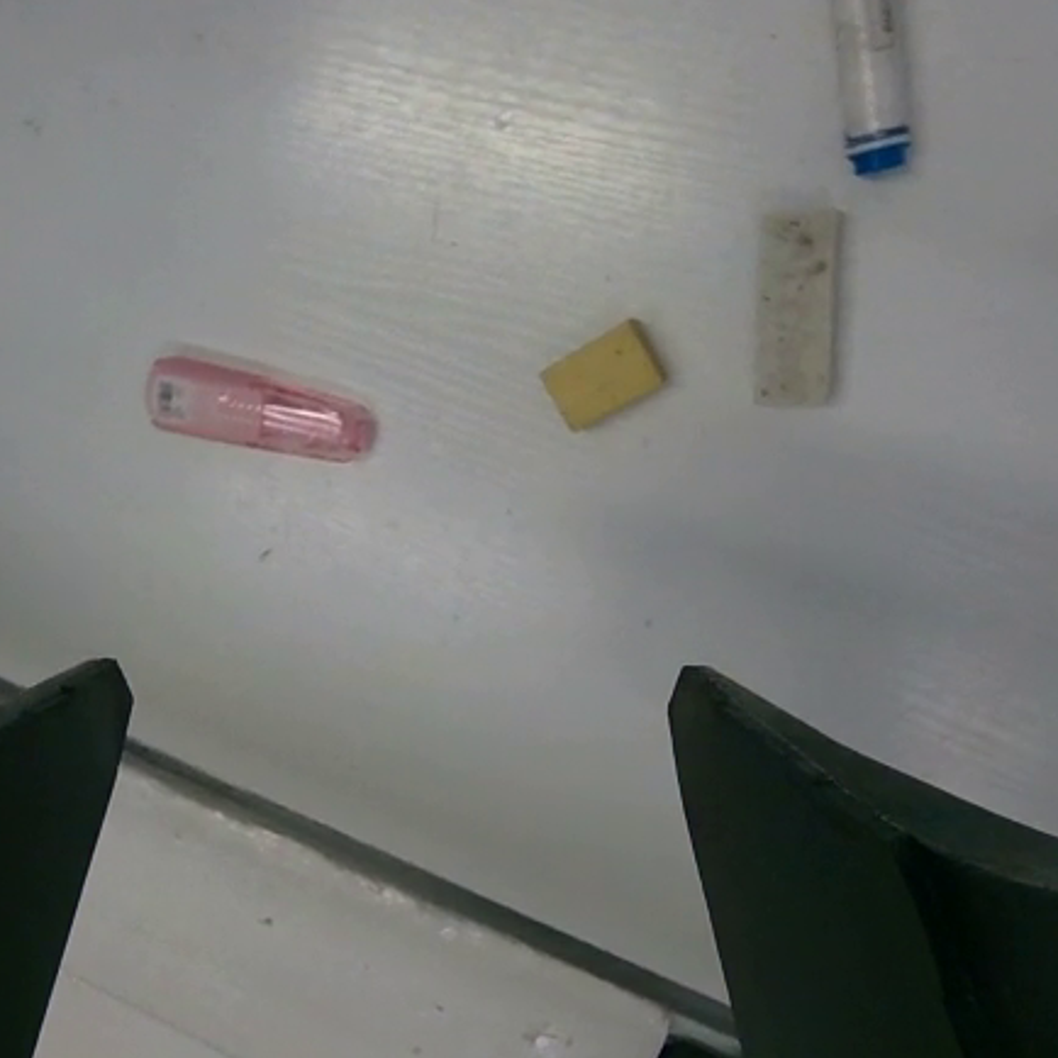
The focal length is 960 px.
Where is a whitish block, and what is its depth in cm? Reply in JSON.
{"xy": [795, 313], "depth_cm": 26.9}
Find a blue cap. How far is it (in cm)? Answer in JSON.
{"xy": [888, 157], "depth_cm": 24.7}
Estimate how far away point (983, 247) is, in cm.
25.5
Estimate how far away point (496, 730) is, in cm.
35.5
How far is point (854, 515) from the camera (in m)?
0.287
